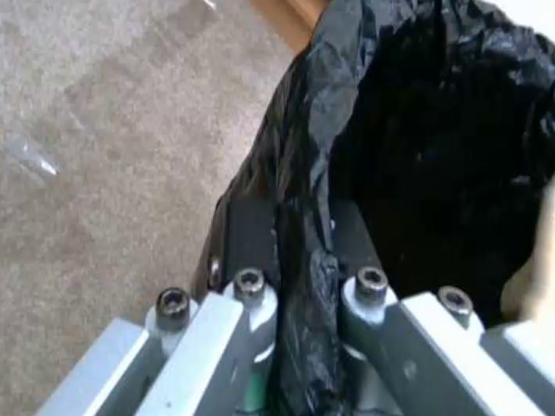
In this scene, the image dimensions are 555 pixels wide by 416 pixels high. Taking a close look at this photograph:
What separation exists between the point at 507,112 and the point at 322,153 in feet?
0.43

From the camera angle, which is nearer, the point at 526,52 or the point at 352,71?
the point at 352,71

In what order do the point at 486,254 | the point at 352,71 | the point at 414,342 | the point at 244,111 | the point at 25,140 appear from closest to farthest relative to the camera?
the point at 414,342 → the point at 352,71 → the point at 486,254 → the point at 25,140 → the point at 244,111

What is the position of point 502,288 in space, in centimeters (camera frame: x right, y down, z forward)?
(12.2, 3.3, 21.8)

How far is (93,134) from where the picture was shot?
40.4cm

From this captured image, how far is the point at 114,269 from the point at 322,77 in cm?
30.1

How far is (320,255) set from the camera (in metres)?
0.10

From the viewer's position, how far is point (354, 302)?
9.2cm

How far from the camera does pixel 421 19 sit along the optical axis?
0.518 feet

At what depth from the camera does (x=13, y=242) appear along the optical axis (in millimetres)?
309

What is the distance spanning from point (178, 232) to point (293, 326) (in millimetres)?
349

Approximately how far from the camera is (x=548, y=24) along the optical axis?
1016 millimetres

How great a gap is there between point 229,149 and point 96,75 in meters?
0.19

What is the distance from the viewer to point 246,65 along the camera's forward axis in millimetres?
661

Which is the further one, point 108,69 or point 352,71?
point 108,69

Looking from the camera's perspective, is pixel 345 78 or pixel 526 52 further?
pixel 526 52

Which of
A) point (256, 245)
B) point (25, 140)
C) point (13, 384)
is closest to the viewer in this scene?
point (256, 245)

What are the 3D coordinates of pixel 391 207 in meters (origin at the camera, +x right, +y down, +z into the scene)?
(0.060, 0.000, 0.209)

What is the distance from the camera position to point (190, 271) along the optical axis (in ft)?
1.34

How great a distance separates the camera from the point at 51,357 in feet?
0.96

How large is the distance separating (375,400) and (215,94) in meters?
0.52

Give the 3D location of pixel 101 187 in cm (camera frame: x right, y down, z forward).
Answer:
(-18.2, -1.6, 38.4)

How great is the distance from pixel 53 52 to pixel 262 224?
41.9 cm
